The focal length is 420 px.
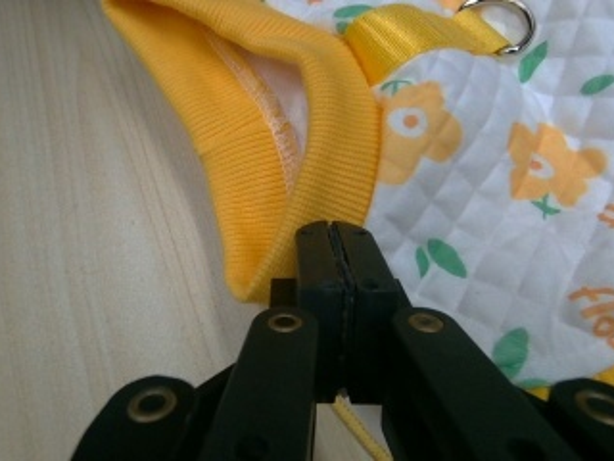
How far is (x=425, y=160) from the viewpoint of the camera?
4.02 inches

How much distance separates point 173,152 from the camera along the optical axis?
0.15 meters

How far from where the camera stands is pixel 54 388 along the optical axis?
0.398 feet

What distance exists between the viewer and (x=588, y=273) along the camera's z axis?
100 mm

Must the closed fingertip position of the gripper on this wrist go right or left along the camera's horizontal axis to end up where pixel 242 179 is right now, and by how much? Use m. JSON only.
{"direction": "left", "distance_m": 0.021}

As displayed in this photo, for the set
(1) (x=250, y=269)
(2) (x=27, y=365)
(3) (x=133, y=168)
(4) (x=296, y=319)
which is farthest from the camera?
(3) (x=133, y=168)

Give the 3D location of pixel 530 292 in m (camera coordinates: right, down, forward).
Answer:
(0.053, 0.015, 0.101)

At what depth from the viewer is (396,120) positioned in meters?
0.10

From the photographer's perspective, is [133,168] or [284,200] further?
[133,168]

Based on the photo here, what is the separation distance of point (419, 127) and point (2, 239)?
5.49 inches

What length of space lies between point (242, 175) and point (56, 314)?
79 millimetres

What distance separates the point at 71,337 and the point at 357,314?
9.9 centimetres

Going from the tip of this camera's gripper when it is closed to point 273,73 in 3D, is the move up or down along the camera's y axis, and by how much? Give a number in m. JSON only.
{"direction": "up", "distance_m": 0.047}

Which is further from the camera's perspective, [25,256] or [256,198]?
[25,256]

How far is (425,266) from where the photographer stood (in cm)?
10.3

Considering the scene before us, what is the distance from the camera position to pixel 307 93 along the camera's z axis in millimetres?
95

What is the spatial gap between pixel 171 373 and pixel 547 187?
0.384ft

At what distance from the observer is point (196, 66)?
0.12m

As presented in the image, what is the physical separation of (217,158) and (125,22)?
62 millimetres

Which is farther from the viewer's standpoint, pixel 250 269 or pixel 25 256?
pixel 25 256

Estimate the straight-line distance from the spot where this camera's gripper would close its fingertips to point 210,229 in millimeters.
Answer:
46

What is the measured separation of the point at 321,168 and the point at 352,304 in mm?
33

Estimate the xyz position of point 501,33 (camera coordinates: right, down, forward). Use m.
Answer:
(0.074, -0.075, 0.161)

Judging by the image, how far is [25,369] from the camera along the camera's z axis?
0.12 meters

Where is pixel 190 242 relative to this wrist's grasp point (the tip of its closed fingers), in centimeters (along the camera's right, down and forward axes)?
(-4.3, -0.2, 2.4)

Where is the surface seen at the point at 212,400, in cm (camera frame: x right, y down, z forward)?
(-1.4, 2.5, 6.1)

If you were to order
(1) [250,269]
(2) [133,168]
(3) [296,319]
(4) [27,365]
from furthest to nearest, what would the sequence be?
(2) [133,168] → (4) [27,365] → (1) [250,269] → (3) [296,319]
